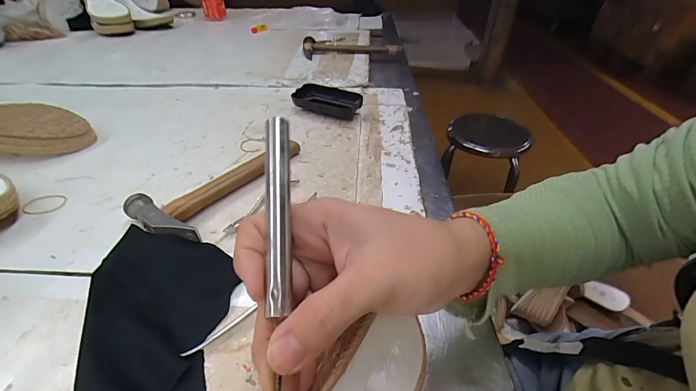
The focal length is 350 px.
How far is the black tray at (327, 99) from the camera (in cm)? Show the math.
Opposite edges: (292, 92), (359, 108)
True size ~ 10.9 cm
Apparent size = sqrt((359 - 292)**2 + (108 - 92)**2) = 69 px
Distance from the camera = focal length * true size / apparent size = 350 * 10.9 / 69 = 55.3 cm
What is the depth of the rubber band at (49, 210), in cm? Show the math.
Opposite edges: (21, 210), (67, 199)
True size ~ 5.2 cm
Apparent size = sqrt((67 - 21)**2 + (210 - 199)**2) = 47 px
Distance from the camera = focal length * true size / apparent size = 350 * 5.2 / 47 = 38.7 cm
